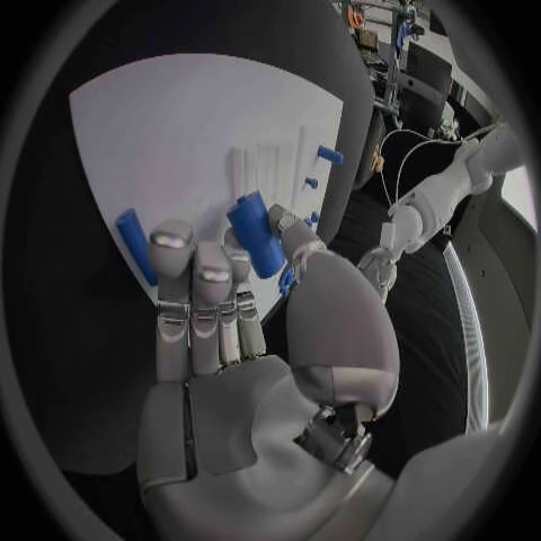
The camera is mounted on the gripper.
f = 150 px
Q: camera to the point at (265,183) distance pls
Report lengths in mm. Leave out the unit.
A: 169
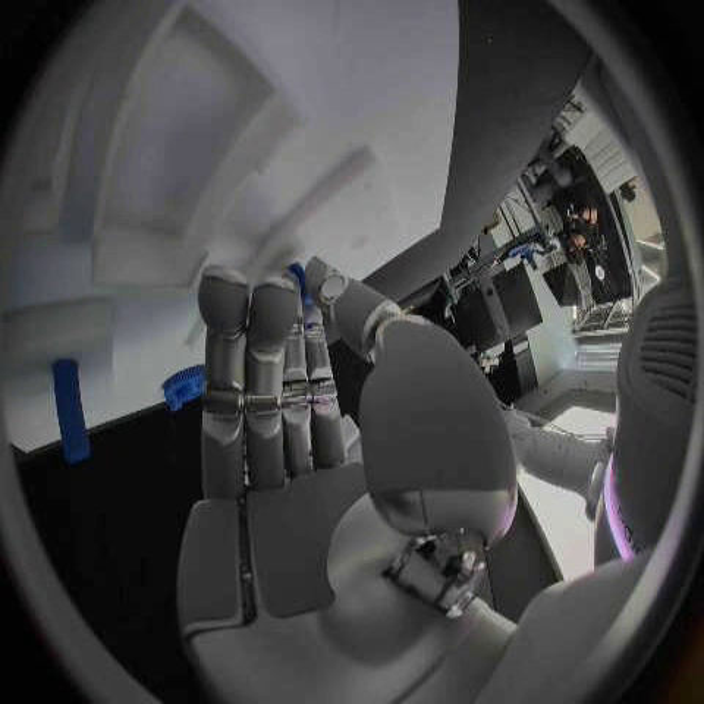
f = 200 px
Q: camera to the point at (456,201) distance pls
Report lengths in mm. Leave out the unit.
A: 160
